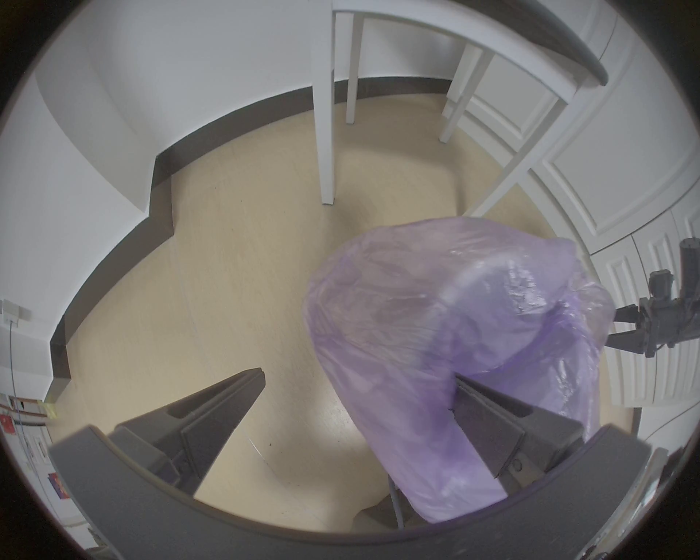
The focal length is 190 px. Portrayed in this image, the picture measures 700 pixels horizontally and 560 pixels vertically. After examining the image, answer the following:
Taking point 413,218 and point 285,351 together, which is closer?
point 285,351

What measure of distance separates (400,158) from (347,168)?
0.16 meters

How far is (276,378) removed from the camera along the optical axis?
0.30 m

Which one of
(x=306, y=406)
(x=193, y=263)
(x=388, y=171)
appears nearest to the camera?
(x=306, y=406)

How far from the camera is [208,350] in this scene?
0.31 m

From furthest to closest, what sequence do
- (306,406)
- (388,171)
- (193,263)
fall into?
(388,171) → (193,263) → (306,406)

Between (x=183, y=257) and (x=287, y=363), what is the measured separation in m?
0.35

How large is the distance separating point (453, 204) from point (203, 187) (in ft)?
2.24

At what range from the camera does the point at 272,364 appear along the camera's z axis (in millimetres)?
312

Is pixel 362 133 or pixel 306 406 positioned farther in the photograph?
pixel 362 133

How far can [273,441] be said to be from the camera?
10.52 inches

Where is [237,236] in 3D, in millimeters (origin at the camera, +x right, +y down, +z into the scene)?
(-252, -99, 381)

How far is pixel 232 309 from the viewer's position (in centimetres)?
33.5

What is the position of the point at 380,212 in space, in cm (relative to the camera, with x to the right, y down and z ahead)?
(6.9, -15.1, 40.4)

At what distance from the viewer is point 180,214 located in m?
0.39

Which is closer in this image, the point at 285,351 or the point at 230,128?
the point at 285,351

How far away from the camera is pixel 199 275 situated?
350 mm

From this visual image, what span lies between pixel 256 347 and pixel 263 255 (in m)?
0.19

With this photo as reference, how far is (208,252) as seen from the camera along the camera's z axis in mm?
366

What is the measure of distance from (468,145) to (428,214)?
0.44 m

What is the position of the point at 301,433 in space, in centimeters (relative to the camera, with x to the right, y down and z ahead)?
(-8.8, 27.6, 27.7)

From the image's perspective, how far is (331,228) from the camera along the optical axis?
0.40 m

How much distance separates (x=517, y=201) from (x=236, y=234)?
83.3cm
